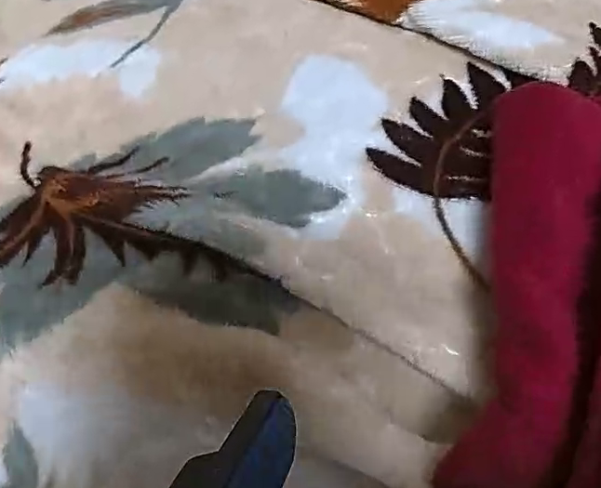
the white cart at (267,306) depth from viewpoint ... Not in view
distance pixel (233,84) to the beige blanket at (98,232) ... 86 millimeters
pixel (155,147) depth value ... 225 millimeters
